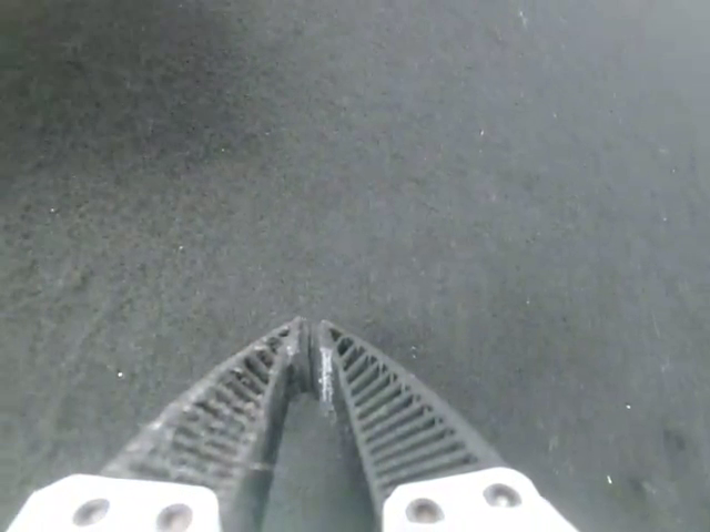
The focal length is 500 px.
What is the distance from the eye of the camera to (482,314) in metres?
0.196

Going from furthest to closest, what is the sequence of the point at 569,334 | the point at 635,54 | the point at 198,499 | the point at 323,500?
the point at 635,54, the point at 569,334, the point at 323,500, the point at 198,499

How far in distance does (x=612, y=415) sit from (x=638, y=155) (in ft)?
0.435

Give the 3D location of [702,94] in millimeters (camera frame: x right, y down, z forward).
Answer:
(200, -93, 284)

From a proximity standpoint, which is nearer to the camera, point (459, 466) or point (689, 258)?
point (459, 466)

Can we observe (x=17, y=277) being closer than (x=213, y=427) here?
No

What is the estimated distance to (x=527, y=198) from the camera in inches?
8.78

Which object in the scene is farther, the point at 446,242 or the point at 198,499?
the point at 446,242

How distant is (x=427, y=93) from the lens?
9.12 inches

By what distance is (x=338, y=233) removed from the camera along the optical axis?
193 millimetres

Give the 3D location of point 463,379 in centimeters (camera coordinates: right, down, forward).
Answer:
(4.1, 4.4, 18.3)

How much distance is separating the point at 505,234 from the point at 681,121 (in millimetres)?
141

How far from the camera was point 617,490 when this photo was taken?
18.1 centimetres

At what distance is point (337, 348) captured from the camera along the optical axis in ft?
0.408

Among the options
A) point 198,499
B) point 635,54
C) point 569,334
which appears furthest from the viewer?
point 635,54

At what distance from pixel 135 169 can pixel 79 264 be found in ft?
0.130

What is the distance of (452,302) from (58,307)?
135 millimetres

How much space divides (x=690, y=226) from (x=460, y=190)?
0.391ft

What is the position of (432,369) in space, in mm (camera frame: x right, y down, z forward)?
(30, 40, 182)

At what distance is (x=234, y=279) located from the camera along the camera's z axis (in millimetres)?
175

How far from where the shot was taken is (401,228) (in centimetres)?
20.1

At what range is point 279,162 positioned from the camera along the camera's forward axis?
0.198m
